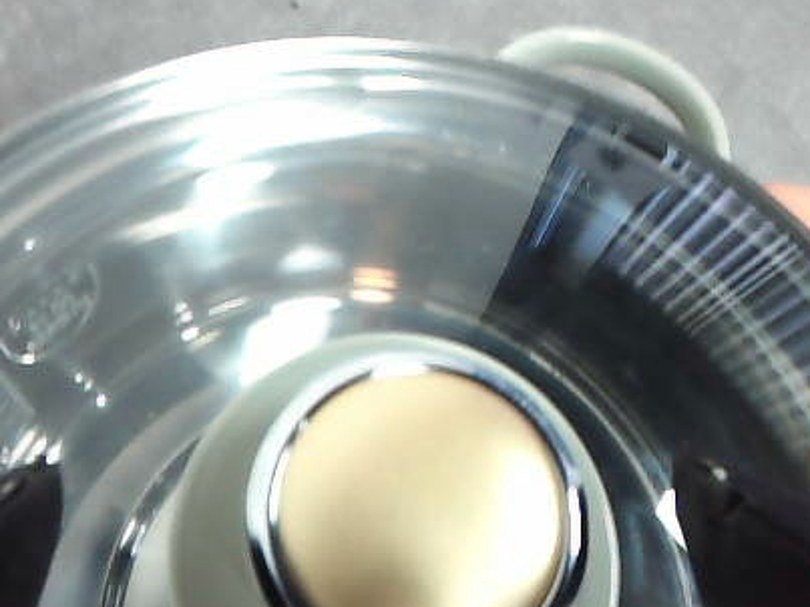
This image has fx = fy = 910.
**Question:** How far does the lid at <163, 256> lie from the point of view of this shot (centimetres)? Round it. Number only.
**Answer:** 22

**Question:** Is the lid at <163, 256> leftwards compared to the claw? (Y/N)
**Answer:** Y.

